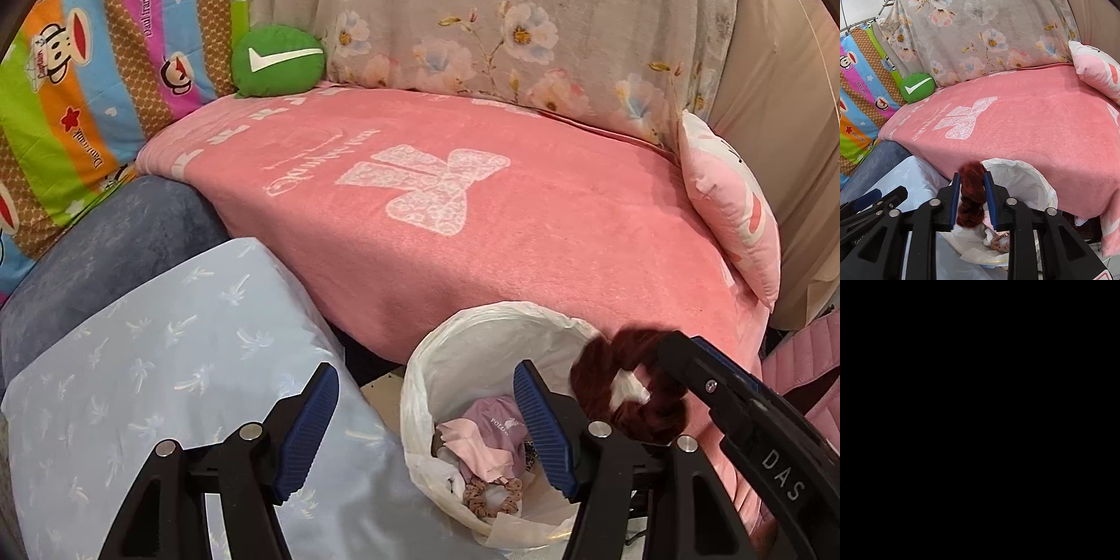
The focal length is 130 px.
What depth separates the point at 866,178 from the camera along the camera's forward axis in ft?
1.908

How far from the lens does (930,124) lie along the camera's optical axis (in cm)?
58.7

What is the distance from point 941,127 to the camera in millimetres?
512

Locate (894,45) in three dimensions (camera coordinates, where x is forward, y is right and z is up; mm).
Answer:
(800, -755, 883)

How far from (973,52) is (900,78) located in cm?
79.6

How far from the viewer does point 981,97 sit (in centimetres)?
61.0

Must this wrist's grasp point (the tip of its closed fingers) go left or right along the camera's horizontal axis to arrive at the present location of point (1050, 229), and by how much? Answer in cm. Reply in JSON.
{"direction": "right", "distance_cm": 4.7}

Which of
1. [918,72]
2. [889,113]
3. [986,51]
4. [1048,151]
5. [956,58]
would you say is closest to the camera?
[1048,151]

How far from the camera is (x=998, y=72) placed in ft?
2.792

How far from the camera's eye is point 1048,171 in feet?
0.849

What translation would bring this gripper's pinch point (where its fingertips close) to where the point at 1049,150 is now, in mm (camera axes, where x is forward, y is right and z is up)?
(144, 164, 20)

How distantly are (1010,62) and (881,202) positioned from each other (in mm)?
912

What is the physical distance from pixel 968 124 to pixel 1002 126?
12.6cm

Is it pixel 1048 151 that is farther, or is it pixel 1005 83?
pixel 1005 83

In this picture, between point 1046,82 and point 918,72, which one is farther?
point 918,72

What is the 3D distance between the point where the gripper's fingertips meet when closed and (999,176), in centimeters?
24.4

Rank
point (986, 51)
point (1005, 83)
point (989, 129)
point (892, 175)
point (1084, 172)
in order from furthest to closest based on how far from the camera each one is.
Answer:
1. point (986, 51)
2. point (1005, 83)
3. point (892, 175)
4. point (989, 129)
5. point (1084, 172)

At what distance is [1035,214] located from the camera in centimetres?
7.1

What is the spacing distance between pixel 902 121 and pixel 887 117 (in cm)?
33.9

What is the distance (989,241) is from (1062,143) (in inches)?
13.28

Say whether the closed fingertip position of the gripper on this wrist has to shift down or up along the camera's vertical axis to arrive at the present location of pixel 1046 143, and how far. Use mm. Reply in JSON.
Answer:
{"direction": "up", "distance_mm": 35}

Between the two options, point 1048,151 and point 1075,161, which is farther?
point 1048,151

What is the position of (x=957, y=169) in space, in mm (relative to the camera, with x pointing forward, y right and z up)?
(469, -81, -106)

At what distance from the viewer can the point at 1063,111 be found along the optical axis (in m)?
0.338

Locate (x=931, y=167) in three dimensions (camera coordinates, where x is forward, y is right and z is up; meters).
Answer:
(0.543, -0.211, -0.119)

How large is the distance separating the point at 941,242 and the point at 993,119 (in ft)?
1.269

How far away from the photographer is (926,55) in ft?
2.941
